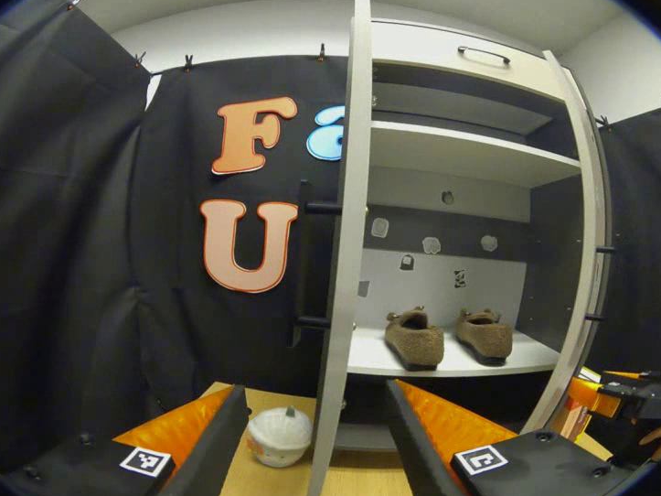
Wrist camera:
### How far off is pixel column 114, row 225 from whoever took this picture? Answer in a sentence.
In this image, the depth of pixel column 114, row 225 is roughly 80.0 cm.

### In this picture, how far from the camera is pixel column 524, row 420? Answer in a sentence.
From the lens, pixel column 524, row 420 is about 50.2 cm away.

### Using depth, how far is pixel column 433, row 102 from pixel column 437, row 261? Answer in a sentence.
Pixel column 433, row 102 and pixel column 437, row 261 sit about 46.8 cm from each other.

### When you look at this photo, can you tell me which of the two, pixel column 376, row 317 or pixel column 477, row 322, is positioned farther away from the camera that took it? Answer in a sentence.
Between pixel column 376, row 317 and pixel column 477, row 322, the greater distance from the camera belongs to pixel column 376, row 317.

